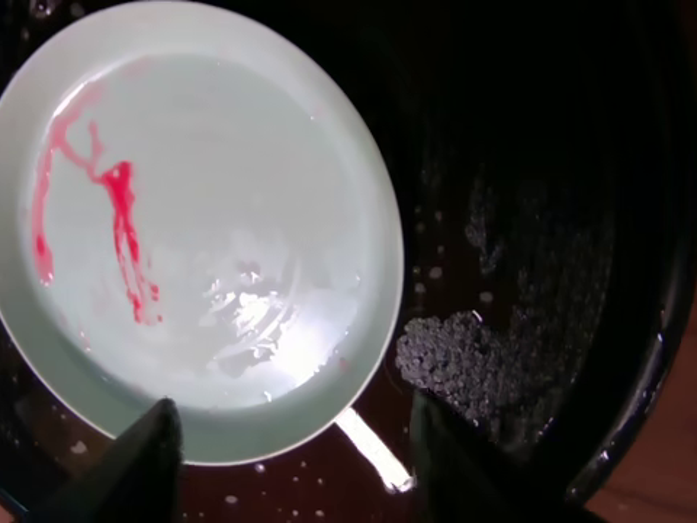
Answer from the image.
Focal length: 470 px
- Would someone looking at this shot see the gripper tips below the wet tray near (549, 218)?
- Yes.
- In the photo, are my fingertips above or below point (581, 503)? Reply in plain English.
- In the photo, the fingertips are above point (581, 503).
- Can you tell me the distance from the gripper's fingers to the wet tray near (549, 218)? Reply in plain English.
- Distance is 125 millimetres.
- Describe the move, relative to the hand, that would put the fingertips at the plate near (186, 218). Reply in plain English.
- Go 41 millimetres left, 5 millimetres up and 115 millimetres forward.
